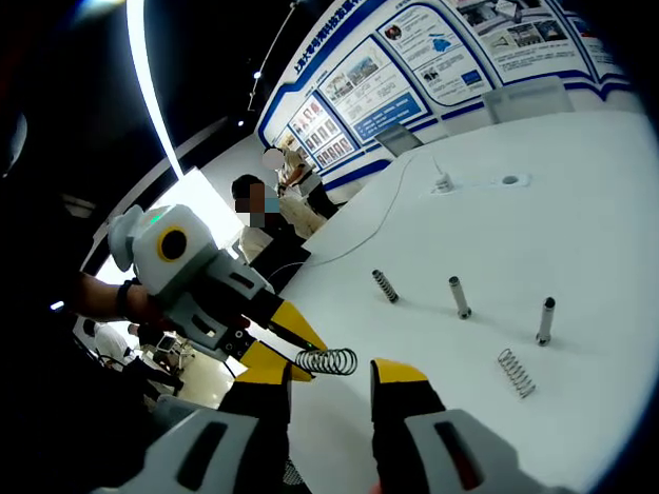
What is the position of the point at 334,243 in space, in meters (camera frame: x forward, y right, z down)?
(0.653, 0.015, -0.009)

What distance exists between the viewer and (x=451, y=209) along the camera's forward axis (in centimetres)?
40.2

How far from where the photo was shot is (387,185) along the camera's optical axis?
794 mm

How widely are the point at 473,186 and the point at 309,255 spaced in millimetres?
516

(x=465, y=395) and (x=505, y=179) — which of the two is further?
(x=505, y=179)

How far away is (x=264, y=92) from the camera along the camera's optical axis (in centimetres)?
313.3

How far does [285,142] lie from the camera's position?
396.5 cm

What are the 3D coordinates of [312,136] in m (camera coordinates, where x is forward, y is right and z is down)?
(3.325, -0.279, -1.825)

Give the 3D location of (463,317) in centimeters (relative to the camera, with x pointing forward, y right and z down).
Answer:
(21.1, 15.3, 7.9)

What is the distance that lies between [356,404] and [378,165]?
305.3 cm

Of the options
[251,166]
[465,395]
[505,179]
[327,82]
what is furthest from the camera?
[251,166]

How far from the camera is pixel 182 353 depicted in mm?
2882

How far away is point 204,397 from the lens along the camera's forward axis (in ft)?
5.658

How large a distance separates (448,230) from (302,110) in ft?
11.268

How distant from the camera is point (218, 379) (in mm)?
1887

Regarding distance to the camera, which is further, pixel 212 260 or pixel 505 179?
pixel 505 179

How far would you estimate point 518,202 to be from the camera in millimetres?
275

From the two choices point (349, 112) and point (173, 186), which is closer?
point (349, 112)

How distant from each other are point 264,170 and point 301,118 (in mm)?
1870

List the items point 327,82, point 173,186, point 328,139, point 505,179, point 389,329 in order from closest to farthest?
1. point 389,329
2. point 505,179
3. point 327,82
4. point 328,139
5. point 173,186

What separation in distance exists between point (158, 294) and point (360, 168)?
3.308 metres

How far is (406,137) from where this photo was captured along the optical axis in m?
1.894

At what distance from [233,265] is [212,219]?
178.48 inches
